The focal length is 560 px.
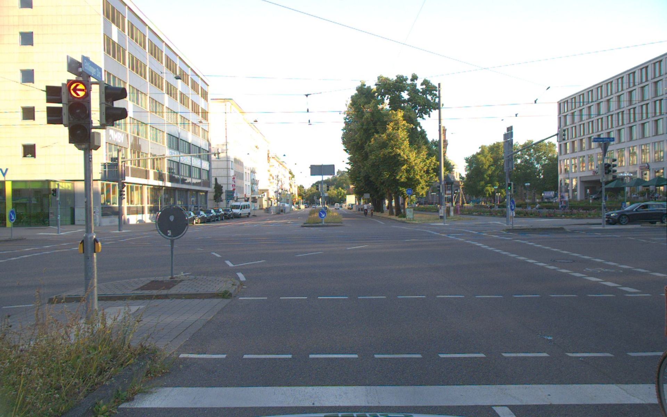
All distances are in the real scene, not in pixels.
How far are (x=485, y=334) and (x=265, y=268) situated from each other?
801cm

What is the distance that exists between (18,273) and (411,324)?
11.8 m

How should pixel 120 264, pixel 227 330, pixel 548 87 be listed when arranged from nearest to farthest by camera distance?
pixel 227 330 → pixel 120 264 → pixel 548 87

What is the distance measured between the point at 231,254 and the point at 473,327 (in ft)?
38.6

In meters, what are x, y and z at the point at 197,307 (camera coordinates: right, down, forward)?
(-2.22, 1.52, 8.78)

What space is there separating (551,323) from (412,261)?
8085mm

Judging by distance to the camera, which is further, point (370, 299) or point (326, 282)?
point (326, 282)

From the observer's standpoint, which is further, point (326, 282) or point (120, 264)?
point (120, 264)

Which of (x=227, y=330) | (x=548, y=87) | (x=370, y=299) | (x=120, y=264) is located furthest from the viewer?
(x=548, y=87)

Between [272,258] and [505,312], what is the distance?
31.4 feet

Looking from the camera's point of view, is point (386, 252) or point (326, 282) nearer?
point (326, 282)

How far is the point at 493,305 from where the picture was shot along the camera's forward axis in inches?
354

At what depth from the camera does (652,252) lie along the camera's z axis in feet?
56.2

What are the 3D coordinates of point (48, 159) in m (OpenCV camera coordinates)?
(-27.07, -4.07, 52.30)

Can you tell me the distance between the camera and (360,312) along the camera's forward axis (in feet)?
27.6

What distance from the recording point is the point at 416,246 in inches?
785

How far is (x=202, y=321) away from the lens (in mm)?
7615

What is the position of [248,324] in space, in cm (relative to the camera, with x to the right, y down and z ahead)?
(-122, 154, 760)

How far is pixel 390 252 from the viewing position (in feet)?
59.9

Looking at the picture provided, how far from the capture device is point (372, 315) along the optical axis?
824 cm

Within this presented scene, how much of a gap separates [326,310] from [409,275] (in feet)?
15.0

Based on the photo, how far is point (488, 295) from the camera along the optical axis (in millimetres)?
9958

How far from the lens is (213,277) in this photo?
38.7 ft
